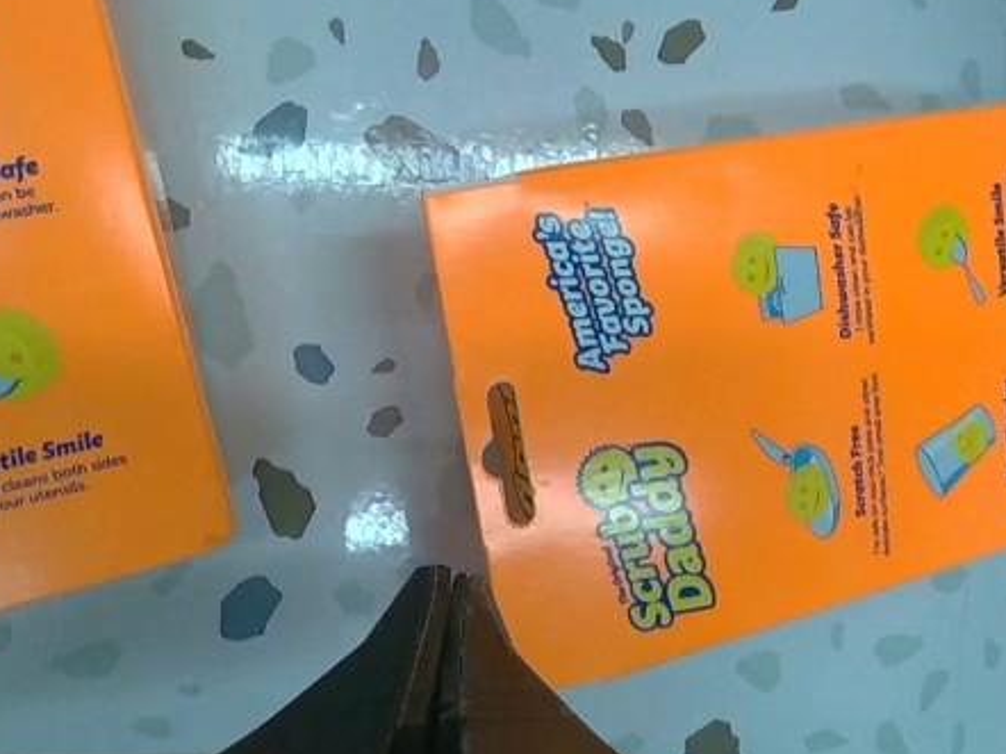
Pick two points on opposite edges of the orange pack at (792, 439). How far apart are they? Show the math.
Real size ≈ 10.0 cm
Opposite edges: (744, 142), (820, 610)
Apparent size = √((820 − 744)² + (610 − 142)²) = 474 px
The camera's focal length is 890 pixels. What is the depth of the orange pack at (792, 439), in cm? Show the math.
Depth = focal length × real size / apparent size = 890 × 10.0 / 474 = 18.8 cm
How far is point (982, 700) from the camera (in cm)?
27.3
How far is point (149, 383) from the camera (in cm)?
14.4
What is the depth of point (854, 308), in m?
0.18
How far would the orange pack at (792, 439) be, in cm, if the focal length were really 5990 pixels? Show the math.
Depth = focal length × real size / apparent size = 5990 × 10.0 / 474 = 126.4 cm
